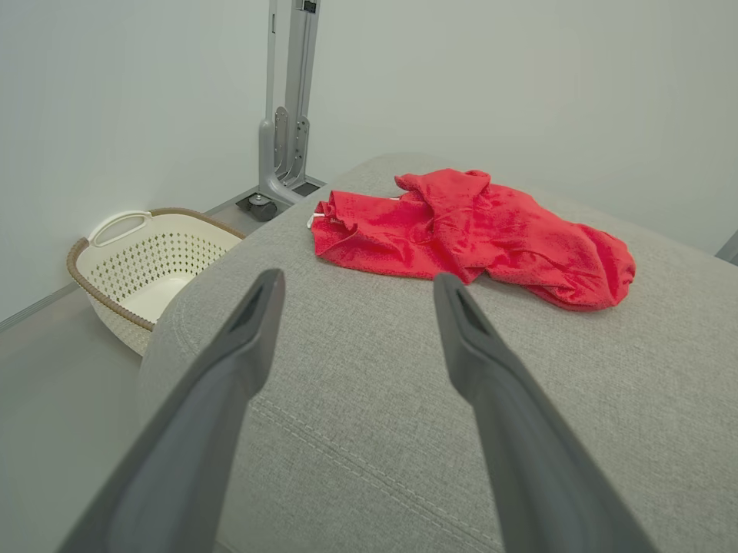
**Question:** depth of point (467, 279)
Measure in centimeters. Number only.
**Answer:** 30.9

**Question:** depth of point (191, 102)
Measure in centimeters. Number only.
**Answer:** 60.3

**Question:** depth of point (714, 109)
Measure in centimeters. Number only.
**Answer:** 60.7

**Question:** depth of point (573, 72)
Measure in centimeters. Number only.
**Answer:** 63.5

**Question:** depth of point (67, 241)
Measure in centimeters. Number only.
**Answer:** 51.5

